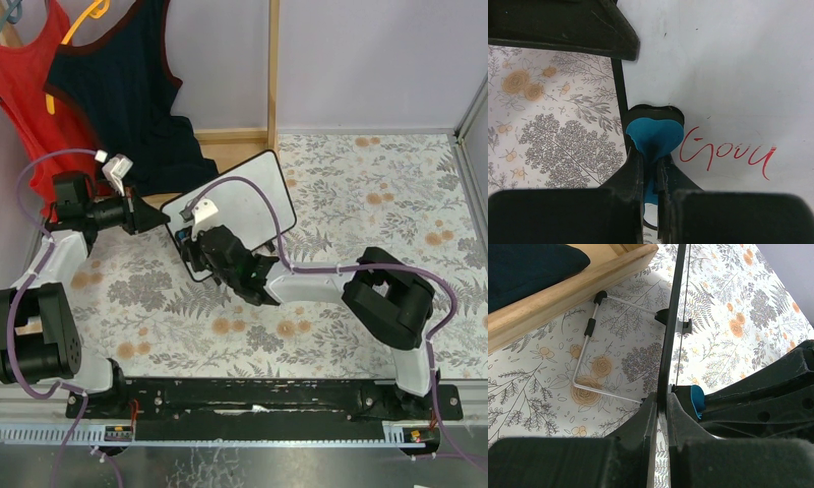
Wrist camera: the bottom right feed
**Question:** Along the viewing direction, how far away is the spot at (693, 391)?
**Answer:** I'd estimate 18.5 cm.

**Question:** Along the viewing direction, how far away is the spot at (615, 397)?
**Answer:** I'd estimate 30.6 cm.

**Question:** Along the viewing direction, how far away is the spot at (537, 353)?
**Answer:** I'd estimate 27.7 cm.

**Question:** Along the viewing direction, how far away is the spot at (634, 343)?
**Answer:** I'd estimate 34.8 cm.

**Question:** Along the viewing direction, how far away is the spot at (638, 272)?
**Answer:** I'd estimate 39.1 cm.

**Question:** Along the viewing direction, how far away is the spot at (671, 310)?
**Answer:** I'd estimate 13.6 cm.

